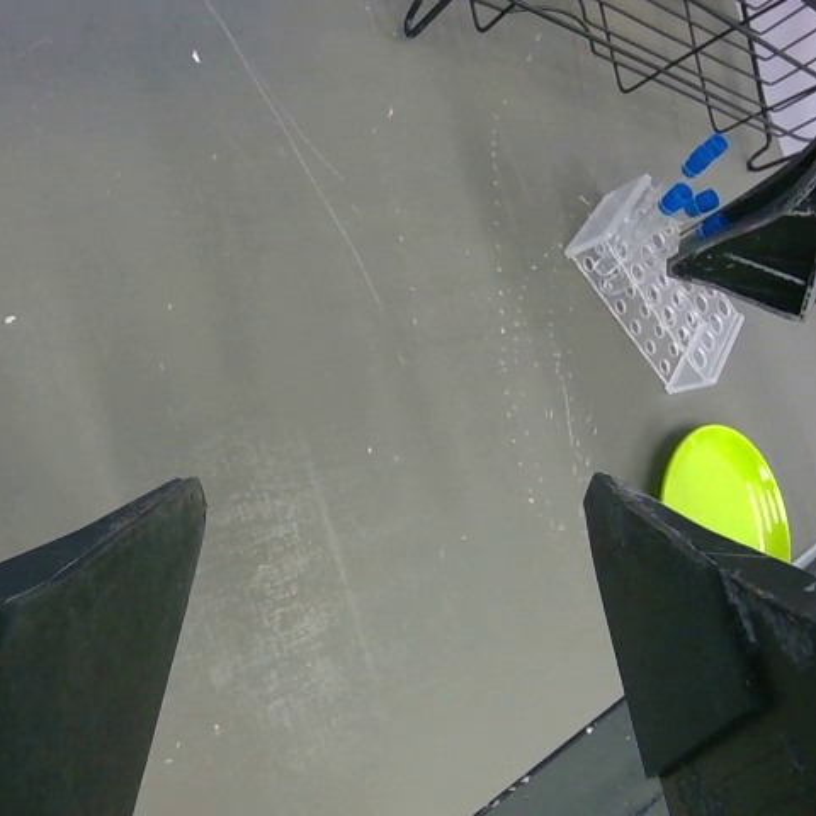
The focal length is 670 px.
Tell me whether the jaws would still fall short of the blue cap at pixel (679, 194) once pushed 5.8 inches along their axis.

yes

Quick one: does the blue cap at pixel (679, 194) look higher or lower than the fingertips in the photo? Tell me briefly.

In the photo, the blue cap at pixel (679, 194) appears higher than the fingertips.

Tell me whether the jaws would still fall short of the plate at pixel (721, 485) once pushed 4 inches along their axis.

yes

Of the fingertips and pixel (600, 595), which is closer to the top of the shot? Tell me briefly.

The fingertips are nearer the top of the shot than pixel (600, 595).

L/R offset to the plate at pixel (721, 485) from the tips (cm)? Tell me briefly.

Laterally, the plate at pixel (721, 485) lies away from the gripper tips by 24.2 centimeters right.

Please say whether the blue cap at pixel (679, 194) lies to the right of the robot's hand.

yes

